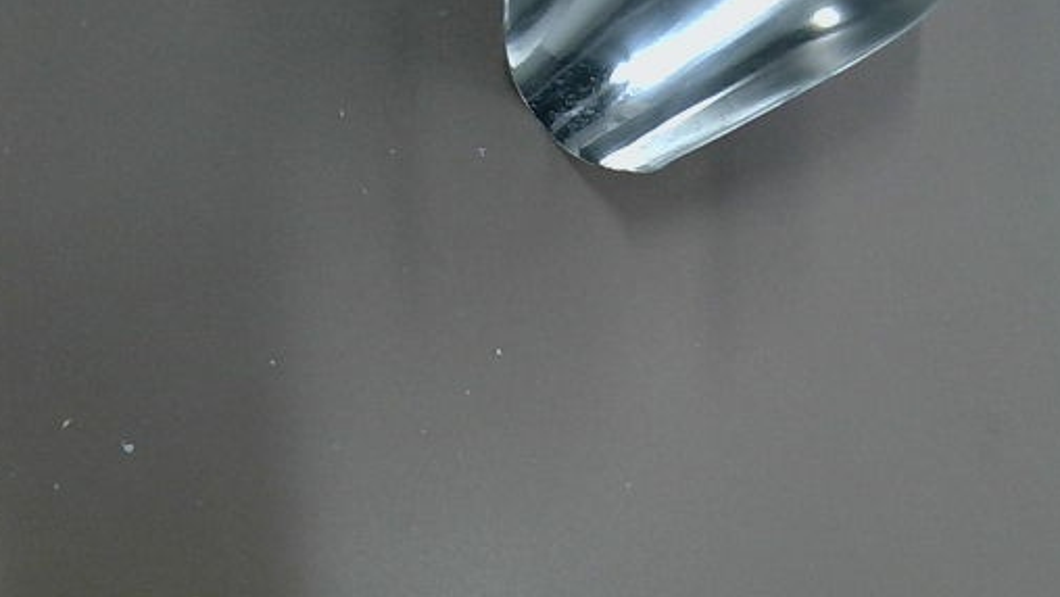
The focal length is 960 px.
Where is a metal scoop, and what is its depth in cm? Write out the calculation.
Location: (741, 13)
Edges: (503, 34), (902, 34)
Size in the image = 902 − 503 = 399 px
Physical size ≈ 11.7 cm
Depth = focal length × physical size / size in the image = 960 × 11.7 / 399 = 28.2 cm
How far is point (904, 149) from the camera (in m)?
0.320
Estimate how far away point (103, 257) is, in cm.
29.6
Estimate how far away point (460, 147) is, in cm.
30.4
